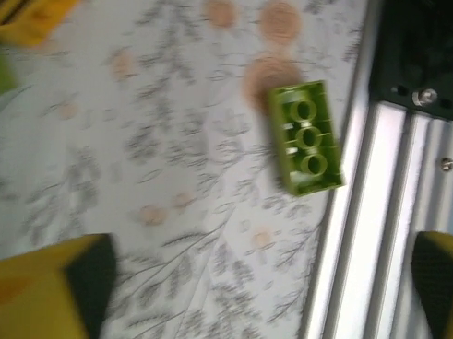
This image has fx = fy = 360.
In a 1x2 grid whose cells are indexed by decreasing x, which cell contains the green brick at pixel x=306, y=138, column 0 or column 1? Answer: Column 0.
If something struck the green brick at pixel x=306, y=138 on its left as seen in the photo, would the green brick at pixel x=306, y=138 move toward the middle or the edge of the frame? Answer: The edge.
